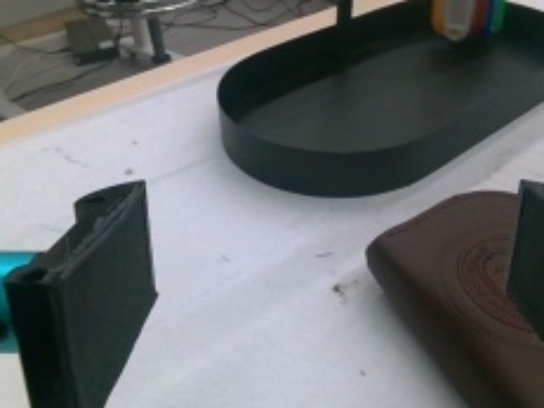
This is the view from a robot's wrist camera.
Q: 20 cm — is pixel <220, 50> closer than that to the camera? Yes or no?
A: No.
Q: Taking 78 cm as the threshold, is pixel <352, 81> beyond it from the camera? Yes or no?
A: No.
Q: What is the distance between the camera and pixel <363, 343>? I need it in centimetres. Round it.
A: About 21 cm.
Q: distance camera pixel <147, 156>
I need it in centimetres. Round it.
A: About 33 cm.
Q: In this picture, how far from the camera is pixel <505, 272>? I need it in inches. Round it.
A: About 8 in.
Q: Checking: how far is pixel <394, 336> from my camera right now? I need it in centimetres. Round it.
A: About 21 cm.
